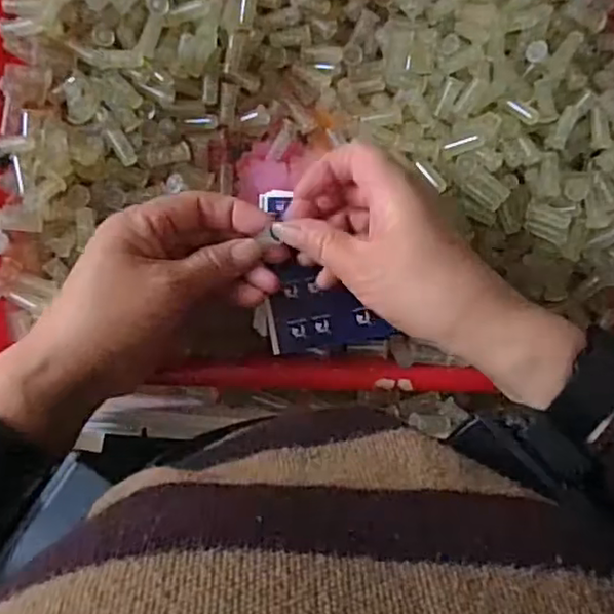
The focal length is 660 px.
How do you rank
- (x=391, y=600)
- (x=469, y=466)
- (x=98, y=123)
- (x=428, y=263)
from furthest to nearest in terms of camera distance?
(x=98, y=123), (x=428, y=263), (x=469, y=466), (x=391, y=600)

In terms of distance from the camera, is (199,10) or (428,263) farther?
(199,10)

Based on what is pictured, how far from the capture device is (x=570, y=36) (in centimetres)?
36.4

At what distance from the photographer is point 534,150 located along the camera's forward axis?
0.37m

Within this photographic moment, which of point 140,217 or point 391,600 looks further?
point 140,217

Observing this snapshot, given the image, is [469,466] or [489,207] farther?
[489,207]

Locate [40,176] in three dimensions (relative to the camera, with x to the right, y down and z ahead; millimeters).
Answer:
(-147, -73, 367)

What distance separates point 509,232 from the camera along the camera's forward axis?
1.261ft

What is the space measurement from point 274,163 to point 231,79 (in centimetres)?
5.6

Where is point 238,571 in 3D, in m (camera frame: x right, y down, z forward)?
(-0.019, 0.074, 0.194)

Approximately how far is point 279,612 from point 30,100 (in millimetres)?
308

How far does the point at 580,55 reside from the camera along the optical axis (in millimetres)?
364

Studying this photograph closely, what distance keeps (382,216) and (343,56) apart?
0.429 ft

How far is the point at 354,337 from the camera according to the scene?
1.272ft

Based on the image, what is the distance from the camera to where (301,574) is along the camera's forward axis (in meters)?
0.19

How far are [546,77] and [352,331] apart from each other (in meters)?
0.18

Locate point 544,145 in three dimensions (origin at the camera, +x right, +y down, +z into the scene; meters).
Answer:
(0.138, -0.094, 0.377)

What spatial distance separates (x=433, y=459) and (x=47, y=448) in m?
0.18

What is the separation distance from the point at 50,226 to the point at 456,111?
240 millimetres

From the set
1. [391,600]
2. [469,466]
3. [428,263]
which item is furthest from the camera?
[428,263]

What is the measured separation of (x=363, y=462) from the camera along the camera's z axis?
26.3cm

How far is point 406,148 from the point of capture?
387mm

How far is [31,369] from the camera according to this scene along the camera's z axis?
0.30 meters
